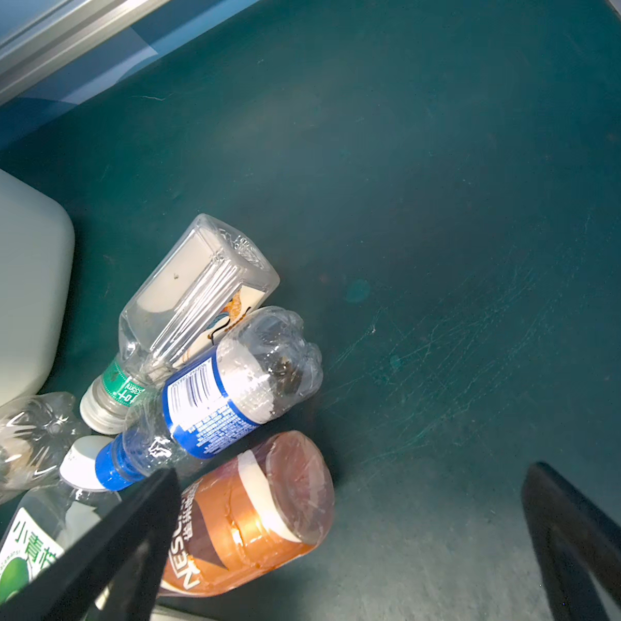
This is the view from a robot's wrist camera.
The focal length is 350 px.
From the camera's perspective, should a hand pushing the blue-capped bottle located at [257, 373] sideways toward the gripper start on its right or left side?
Left
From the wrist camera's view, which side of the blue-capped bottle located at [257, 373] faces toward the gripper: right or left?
Right
